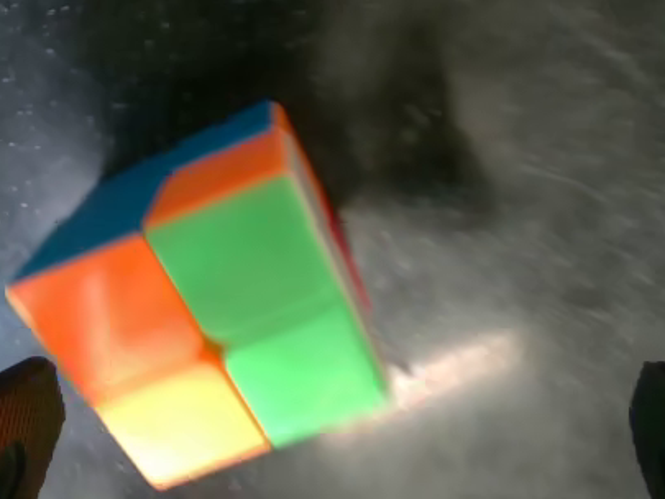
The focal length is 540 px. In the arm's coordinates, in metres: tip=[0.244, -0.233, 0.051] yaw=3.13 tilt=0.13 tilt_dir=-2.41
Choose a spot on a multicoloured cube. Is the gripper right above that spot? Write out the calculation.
Multicoloured cube: pixel (186, 296)
Where the gripper would land: (319, 373)
Gap right in the image: about -0.022 m
Gap up in the image: about 0.017 m
Image right, in the arm's axes = (cos(yaw), sin(yaw)) = (cos(3.13), sin(3.13)) = (-1.000, 0.012)
Image up, in the arm's axes = (-sin(yaw), cos(yaw)) = (-0.012, -1.000)
Move = gap right * image right + gap up * image up = -0.022 * (-1.000, 0.012) + 0.017 * (-0.012, -1.000) = (0.022, -0.017) m
New position = tip + move = (0.244, -0.233) + (0.022, -0.017) = (0.266, -0.250) m
Distance to move = sqrt(0.022^2 + (-0.017)^2) = 0.028 m
Lined up (within 0.02 m)? 0.028 >= 0.02, so no
